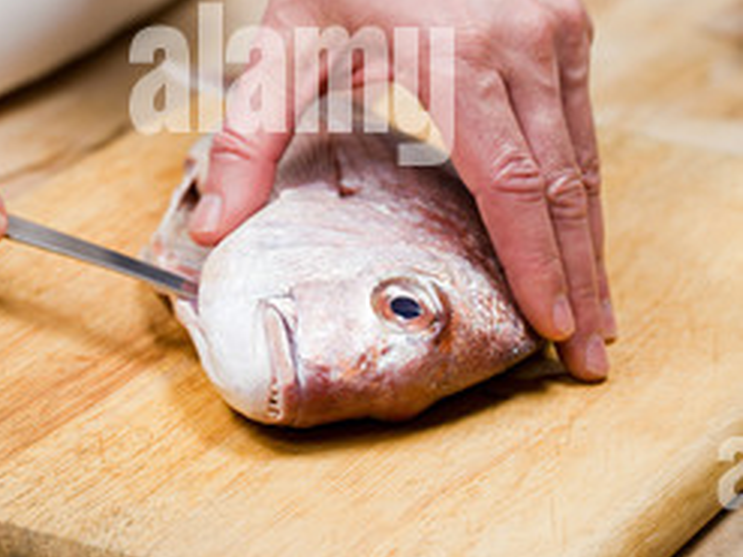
As far as I can tell, the knife at column 37, row 236 is 995 mm from the camera.
The camera depth at the silver fish body at column 344, row 287 is 930 mm.
The image puts point column 194, row 492 at a depth of 892 mm.
The estimated depth of point column 684, row 287 from the camera is 1006 mm.
